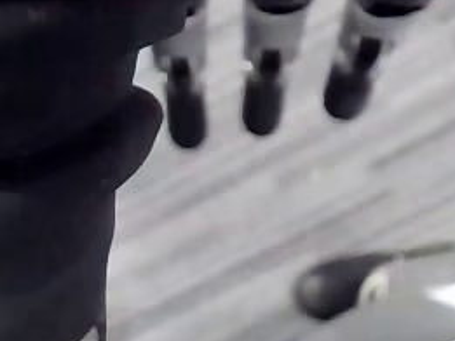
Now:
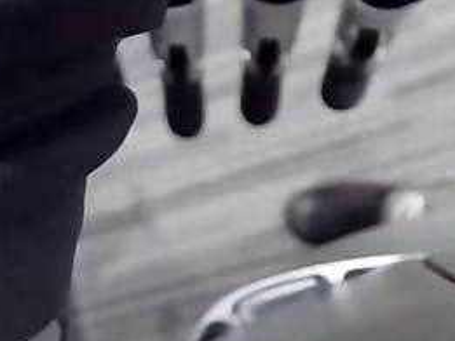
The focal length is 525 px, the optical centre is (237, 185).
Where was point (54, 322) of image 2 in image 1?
on the gripper
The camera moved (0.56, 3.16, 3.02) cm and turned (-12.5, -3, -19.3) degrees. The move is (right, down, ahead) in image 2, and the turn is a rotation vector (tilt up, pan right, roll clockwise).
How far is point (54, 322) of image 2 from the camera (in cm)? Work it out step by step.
In image 1: it moves with the camera, so can't triangulate
Depth ~ 7.2 cm
